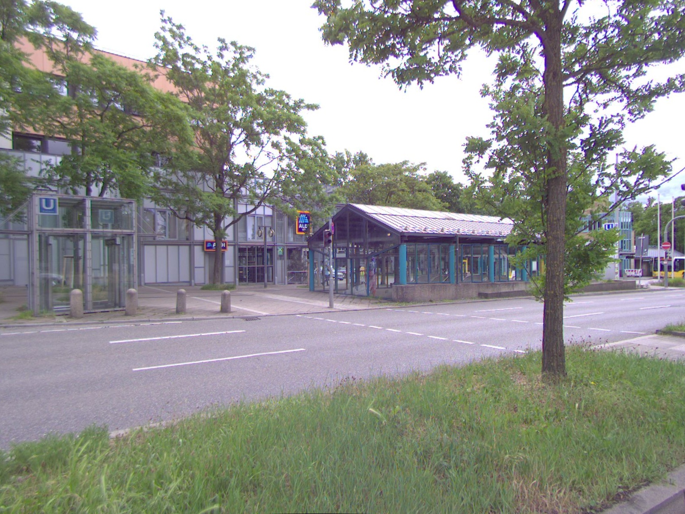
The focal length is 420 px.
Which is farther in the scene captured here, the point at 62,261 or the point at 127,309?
the point at 62,261

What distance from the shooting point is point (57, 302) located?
555 inches

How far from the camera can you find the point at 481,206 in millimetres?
4887

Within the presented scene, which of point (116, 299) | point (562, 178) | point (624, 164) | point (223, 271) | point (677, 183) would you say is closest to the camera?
point (562, 178)

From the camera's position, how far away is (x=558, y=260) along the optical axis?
4636 mm

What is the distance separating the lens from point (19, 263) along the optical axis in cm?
2280

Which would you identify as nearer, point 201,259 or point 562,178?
point 562,178

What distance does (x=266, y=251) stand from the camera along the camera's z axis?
108 ft

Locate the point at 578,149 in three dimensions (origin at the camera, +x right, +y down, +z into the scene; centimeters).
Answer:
(248, -109, 459)

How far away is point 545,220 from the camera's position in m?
4.44

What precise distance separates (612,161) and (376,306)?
1182 centimetres

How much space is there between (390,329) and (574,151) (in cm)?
603

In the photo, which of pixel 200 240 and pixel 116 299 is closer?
pixel 116 299

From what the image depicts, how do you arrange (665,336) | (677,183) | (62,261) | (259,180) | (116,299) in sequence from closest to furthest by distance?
(677,183) < (665,336) < (116,299) < (62,261) < (259,180)

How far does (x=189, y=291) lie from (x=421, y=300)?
11.3 meters

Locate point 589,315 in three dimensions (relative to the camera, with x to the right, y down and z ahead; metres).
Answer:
(7.12, 1.63, 12.56)

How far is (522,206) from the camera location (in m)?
5.13

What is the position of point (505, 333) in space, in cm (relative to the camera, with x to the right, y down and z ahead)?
(350, 159, 926)

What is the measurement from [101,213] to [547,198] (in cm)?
1556

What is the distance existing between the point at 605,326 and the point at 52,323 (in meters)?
14.1

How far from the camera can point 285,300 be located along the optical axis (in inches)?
680

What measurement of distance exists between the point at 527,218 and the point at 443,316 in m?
7.96

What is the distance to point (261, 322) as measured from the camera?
11122mm
